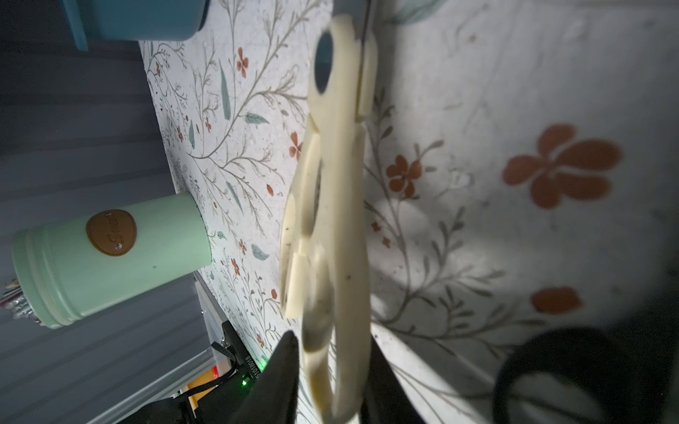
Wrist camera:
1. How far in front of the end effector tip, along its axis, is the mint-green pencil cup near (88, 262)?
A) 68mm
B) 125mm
B)
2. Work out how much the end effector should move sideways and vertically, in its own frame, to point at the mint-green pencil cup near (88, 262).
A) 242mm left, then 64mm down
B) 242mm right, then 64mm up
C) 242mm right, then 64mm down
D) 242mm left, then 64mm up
A)
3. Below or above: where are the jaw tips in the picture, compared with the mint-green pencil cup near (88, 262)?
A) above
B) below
B)
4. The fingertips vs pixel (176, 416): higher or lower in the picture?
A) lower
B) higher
B)
